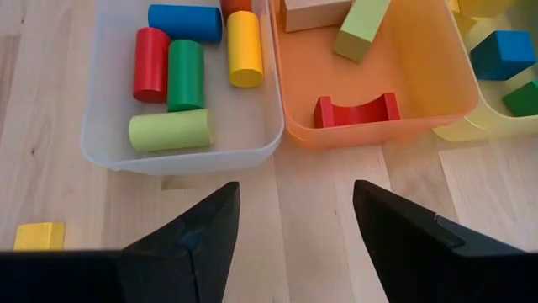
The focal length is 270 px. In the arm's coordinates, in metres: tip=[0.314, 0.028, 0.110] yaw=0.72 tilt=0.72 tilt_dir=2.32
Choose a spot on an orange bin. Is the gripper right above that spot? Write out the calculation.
Orange bin: pixel (415, 66)
Going straight down, the gripper lands at: (284, 226)
Error right in the picture ≈ 0.114 m
Error up in the picture ≈ 0.130 m
Picture right, in the arm's axes = (cos(yaw), sin(yaw)) = (cos(0.72), sin(0.72)) = (0.752, 0.659)
Picture up, in the arm's axes = (-sin(yaw), cos(yaw)) = (-0.659, 0.752)
Move = error right · picture right + error up · picture up = 0.114 · (0.752, 0.659) + 0.130 · (-0.659, 0.752) = (0.000, 0.173) m
New position = tip + move = (0.314, 0.028) + (0.000, 0.173) = (0.314, 0.201) m
Distance to move = √(0.000² + 0.173²) = 0.173 m
Lined up (within 0.02 m)? 0.173 ≥ 0.02, so no
